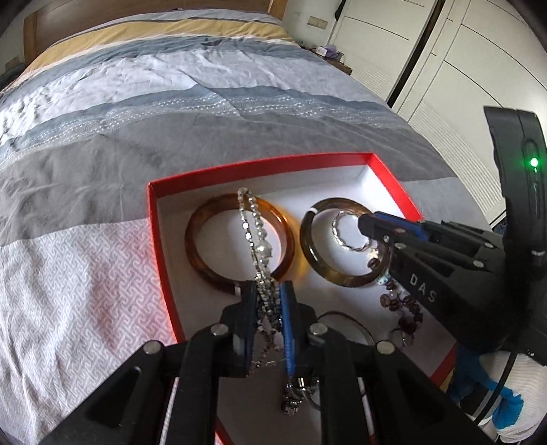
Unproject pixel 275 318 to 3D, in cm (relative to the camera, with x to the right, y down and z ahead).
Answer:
(0.1, 4.9, 10.6)

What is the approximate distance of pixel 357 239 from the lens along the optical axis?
180 mm

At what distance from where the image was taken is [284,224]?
0.517 feet

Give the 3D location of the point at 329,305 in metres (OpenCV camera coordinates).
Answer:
(0.040, 0.058, 0.144)

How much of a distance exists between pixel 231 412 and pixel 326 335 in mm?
83

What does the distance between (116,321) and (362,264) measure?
0.610 ft

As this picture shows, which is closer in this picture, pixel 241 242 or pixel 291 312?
pixel 291 312

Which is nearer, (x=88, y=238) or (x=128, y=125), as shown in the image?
(x=88, y=238)

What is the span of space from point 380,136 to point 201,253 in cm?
35.7

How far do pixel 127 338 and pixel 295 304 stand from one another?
0.104 metres

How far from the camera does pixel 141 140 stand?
194mm

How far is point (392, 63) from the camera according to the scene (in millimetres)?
958

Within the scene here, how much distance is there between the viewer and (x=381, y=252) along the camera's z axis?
16.8cm

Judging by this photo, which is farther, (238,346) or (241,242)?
(241,242)

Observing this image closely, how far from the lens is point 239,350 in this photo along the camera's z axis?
6.5 cm

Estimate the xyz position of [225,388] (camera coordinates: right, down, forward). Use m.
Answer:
(-0.027, 0.095, 0.098)

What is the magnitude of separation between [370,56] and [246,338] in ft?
5.564

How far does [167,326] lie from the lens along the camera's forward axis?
0.111 metres

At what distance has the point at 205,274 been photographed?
0.411 ft

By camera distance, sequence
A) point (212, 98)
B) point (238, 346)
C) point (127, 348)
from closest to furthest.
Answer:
point (238, 346), point (127, 348), point (212, 98)

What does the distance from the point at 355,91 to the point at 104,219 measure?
2.018 feet

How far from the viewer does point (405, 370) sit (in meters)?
0.048

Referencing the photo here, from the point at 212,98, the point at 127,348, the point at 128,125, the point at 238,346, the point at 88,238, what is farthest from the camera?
the point at 212,98
